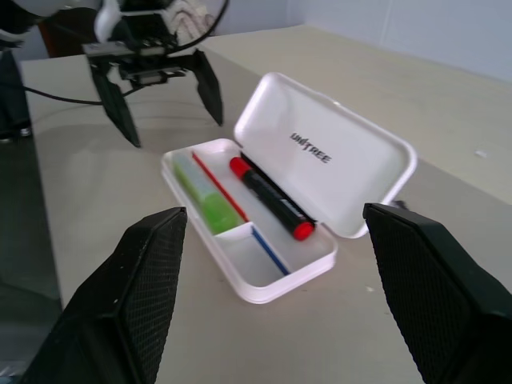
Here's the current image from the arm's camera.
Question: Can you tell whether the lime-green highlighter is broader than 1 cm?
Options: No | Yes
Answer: Yes

